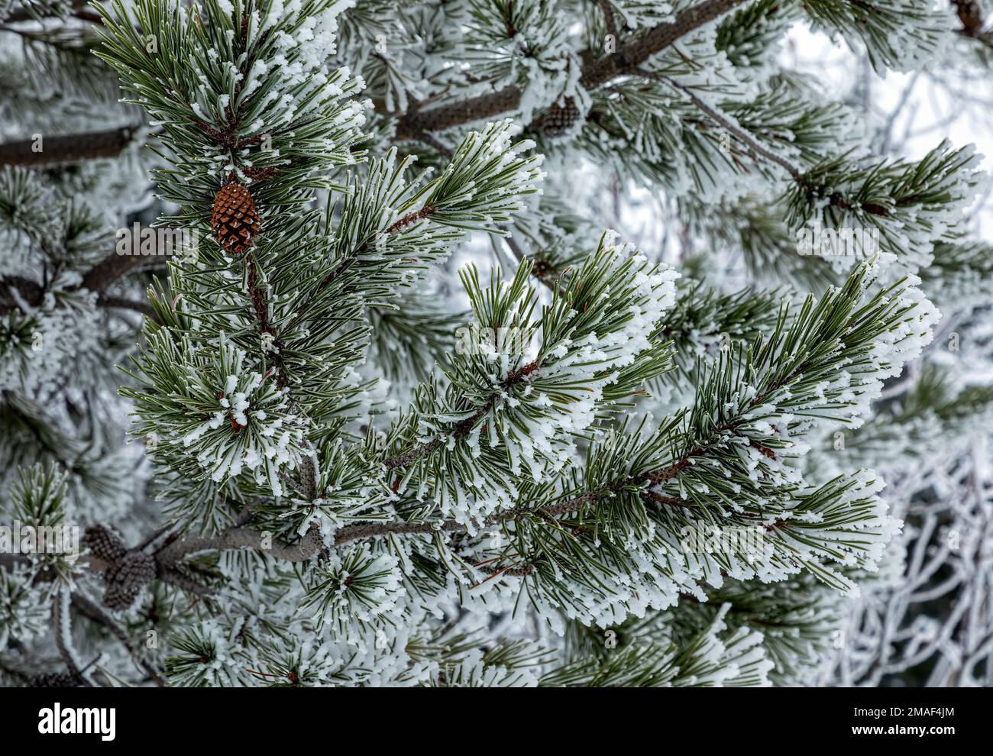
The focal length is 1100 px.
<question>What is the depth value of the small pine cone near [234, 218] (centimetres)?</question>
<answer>64.2 centimeters.</answer>
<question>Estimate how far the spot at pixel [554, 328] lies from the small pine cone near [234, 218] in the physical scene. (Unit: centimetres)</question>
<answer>19.7 centimeters.</answer>
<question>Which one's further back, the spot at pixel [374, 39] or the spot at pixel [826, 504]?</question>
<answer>The spot at pixel [374, 39].</answer>
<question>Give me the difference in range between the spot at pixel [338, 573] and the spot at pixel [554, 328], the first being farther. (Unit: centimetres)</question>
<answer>10.3 centimeters.</answer>
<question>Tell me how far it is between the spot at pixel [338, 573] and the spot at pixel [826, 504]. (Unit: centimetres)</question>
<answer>31.3 centimeters.</answer>
